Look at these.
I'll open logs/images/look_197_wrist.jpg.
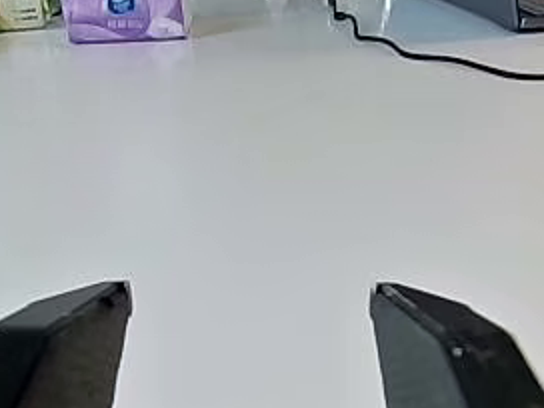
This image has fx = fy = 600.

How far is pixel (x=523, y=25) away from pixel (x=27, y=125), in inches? Approx. 18.4 in
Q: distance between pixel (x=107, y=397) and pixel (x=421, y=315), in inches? Approx. 1.9 in
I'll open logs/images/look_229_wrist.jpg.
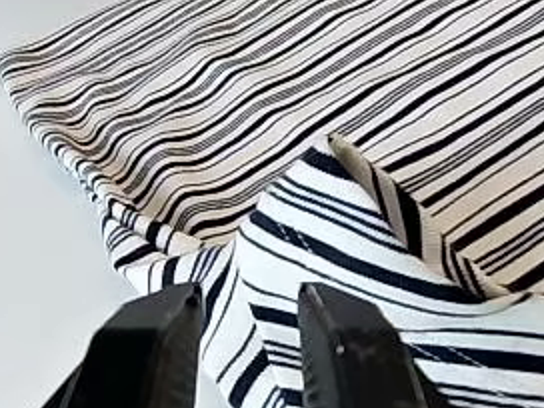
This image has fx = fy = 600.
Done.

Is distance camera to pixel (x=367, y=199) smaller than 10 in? Yes
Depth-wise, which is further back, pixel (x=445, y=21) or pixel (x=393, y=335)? Pixel (x=445, y=21)
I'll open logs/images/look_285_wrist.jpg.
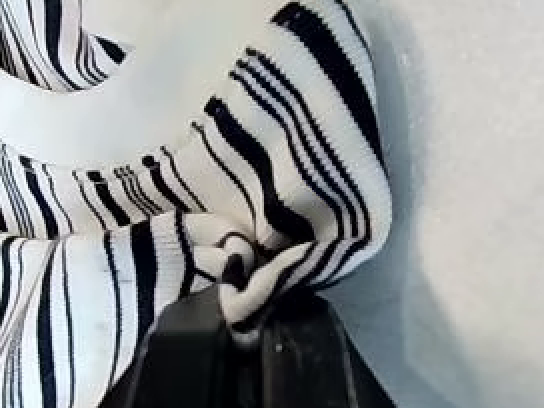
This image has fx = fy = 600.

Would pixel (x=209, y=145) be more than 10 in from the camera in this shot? No
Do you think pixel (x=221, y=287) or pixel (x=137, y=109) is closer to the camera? Pixel (x=221, y=287)
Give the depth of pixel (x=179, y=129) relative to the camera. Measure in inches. Approx. 4.4 in
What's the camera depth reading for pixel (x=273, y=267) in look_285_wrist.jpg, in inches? Approx. 3.5 in
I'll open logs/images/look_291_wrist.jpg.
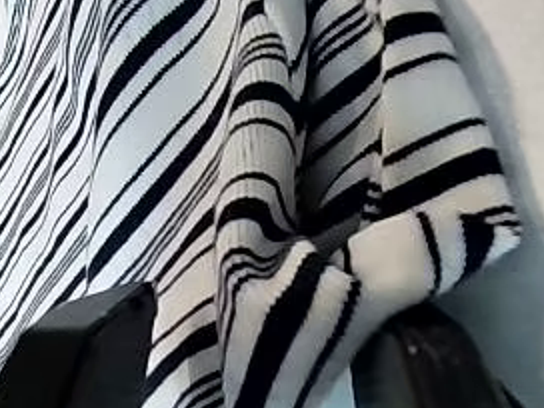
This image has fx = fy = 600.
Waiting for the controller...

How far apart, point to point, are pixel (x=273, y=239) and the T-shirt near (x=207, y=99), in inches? Approx. 2.2 in
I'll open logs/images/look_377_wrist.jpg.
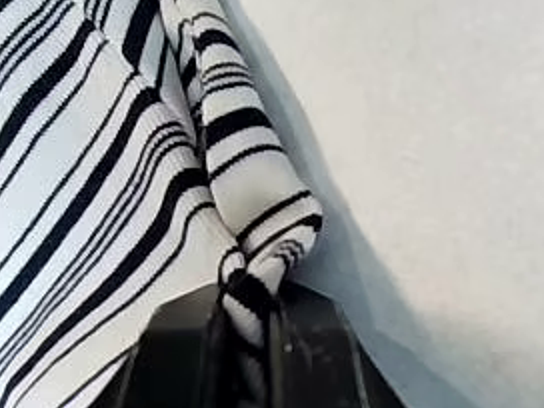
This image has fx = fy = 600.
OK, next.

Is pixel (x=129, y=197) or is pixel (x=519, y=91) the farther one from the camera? Pixel (x=129, y=197)
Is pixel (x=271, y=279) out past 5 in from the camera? No
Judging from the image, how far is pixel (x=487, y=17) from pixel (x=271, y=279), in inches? Approx. 2.0 in
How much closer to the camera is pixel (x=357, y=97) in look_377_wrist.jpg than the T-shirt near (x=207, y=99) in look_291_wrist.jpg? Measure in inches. 1.5 in
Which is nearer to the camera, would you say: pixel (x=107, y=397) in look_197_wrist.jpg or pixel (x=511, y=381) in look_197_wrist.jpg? Pixel (x=511, y=381) in look_197_wrist.jpg
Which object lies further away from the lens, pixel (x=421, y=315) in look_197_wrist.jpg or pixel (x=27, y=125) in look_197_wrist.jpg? Pixel (x=27, y=125) in look_197_wrist.jpg
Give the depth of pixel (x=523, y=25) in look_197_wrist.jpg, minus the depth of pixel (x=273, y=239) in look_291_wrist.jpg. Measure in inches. 20.3 in
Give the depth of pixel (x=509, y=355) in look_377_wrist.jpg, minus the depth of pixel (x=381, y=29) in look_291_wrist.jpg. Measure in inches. -0.9 in
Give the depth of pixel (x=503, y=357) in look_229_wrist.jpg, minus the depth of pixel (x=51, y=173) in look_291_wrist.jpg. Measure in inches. -3.4 in
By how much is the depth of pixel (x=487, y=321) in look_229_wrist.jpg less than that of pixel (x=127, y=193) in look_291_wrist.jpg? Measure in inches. 1.3 in
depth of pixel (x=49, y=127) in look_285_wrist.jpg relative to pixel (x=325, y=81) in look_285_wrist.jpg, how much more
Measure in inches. Approx. 1.8 in
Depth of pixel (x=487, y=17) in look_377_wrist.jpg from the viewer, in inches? Approx. 3.7 in
